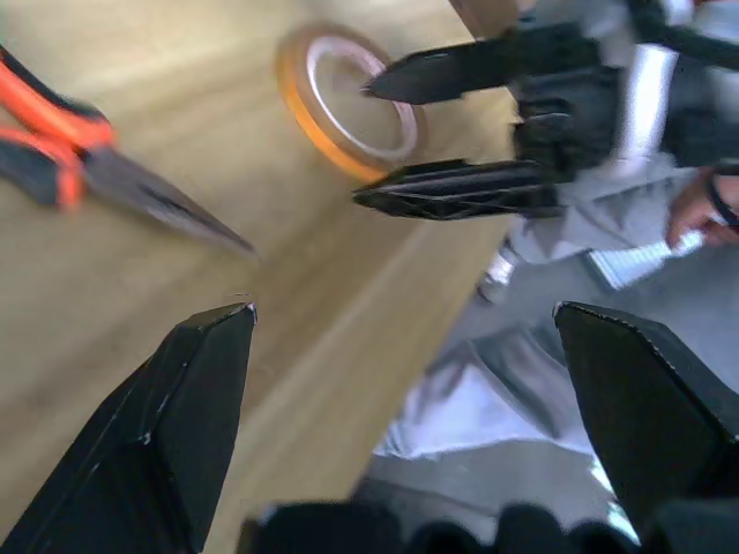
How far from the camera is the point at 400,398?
0.734ft

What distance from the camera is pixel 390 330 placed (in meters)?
0.235

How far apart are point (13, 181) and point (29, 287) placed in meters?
0.039

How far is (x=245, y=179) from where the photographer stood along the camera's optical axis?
211 mm

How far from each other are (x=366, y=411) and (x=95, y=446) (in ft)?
0.524

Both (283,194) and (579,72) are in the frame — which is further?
(283,194)

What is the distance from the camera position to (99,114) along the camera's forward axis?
16.7 cm

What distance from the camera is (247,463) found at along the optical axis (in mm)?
168

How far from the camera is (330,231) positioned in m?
0.233

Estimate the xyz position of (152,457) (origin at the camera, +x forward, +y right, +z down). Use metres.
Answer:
(0.060, -0.029, 0.024)

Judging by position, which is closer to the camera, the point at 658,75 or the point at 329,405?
the point at 658,75

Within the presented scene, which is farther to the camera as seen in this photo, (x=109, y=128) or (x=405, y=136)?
(x=405, y=136)

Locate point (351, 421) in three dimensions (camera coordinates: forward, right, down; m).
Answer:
(0.203, -0.008, 0.064)

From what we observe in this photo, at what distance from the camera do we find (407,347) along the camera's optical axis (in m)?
0.238

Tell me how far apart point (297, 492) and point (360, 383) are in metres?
0.056

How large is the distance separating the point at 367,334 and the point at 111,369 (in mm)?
113

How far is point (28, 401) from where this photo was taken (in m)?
0.135

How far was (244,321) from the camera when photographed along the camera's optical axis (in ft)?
0.322

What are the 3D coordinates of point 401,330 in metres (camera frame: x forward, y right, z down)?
(0.240, 0.017, 0.027)

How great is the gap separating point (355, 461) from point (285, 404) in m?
0.041

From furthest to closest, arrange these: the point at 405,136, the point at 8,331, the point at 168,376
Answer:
the point at 405,136, the point at 8,331, the point at 168,376

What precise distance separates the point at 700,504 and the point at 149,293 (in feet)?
0.543

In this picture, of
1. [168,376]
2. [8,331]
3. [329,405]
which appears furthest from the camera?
[329,405]
